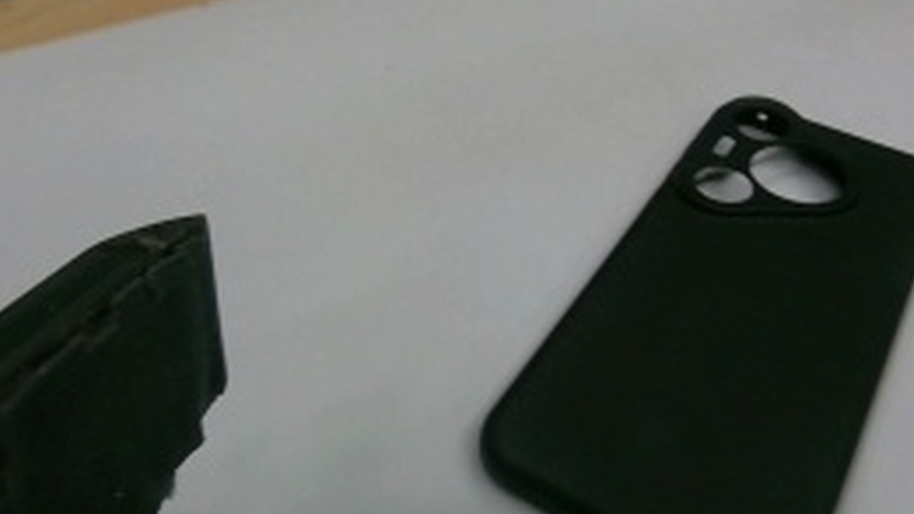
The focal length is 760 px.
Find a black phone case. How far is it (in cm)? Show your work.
Position in the image: (674, 431)
Edge pixels: (607, 260), (866, 413)
Size in the image = √((866 − 607)² + (413 − 260)²) = 301 px
Physical size ≈ 7.3 cm
Depth = focal length × physical size / size in the image = 760 × 7.3 / 301 = 18.4 cm
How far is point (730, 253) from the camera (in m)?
0.21
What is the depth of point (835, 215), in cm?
22.3
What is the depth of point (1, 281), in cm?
21.9
